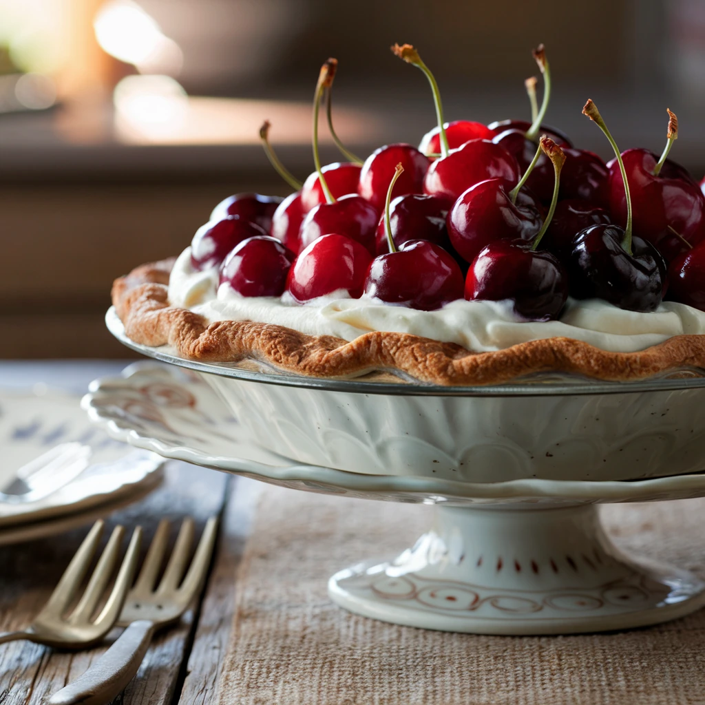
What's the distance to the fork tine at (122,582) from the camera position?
about 0.470 m
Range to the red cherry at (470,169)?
about 0.456 m
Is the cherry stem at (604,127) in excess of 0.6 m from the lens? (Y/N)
N
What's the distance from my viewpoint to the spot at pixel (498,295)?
about 0.424 m
